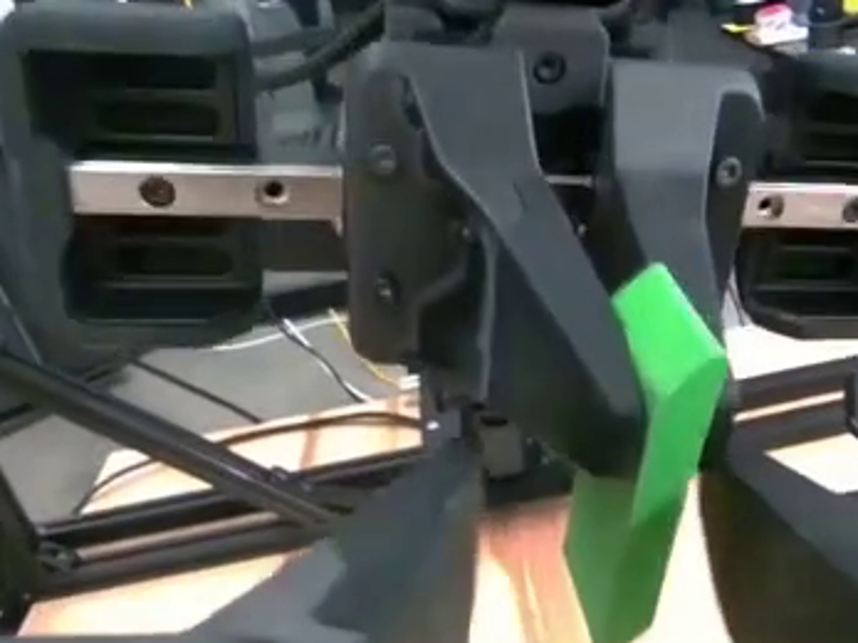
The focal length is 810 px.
Prompt: What's the sideways correction so the jaws line up with the little green eraser at (678, 443)? [cm] No need to be exact.
Response: 1 centimeter to the right

